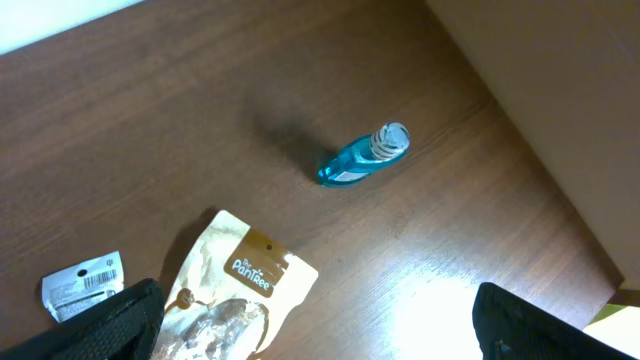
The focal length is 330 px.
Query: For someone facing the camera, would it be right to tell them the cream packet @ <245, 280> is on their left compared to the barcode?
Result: yes
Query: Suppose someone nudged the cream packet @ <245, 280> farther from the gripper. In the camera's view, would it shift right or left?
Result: left
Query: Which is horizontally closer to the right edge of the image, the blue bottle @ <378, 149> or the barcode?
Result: the blue bottle
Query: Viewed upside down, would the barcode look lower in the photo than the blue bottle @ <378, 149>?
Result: no
